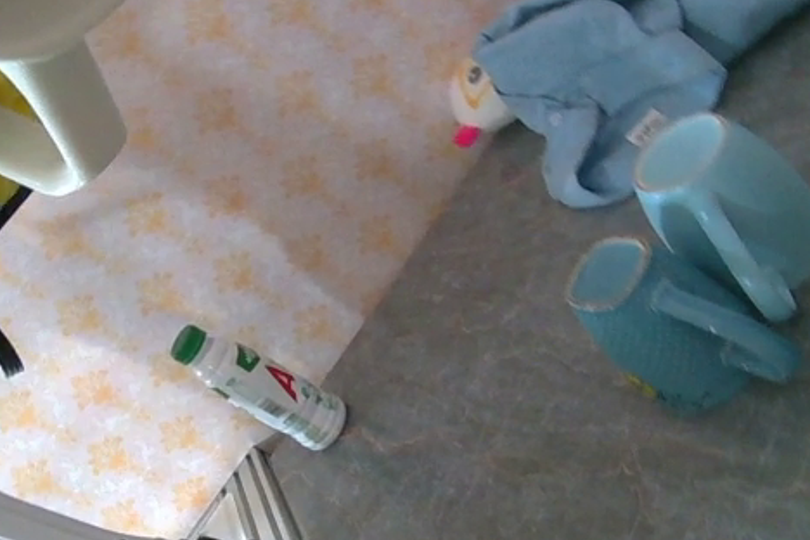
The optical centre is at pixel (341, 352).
How many inches is the teal mug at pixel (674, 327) from the camera along each axis? The axes are x right, y down, z forward; give signed x, y, z. (7.4, -0.5, 14.9)
